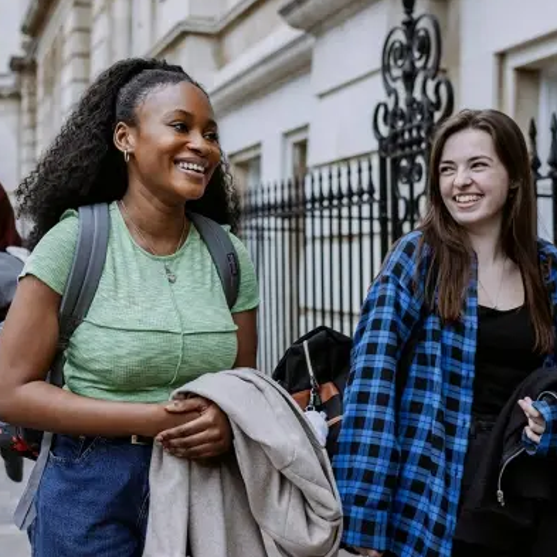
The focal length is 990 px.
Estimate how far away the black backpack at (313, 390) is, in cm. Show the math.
Edge pixels: (349, 336), (329, 456)
True span ≈ 35.5 cm
Apparent span = √((349 − 329)² + (456 − 336)²) = 122 px
Distance = focal length × true span / apparent span = 990 × 35.5 / 122 = 288.1 cm
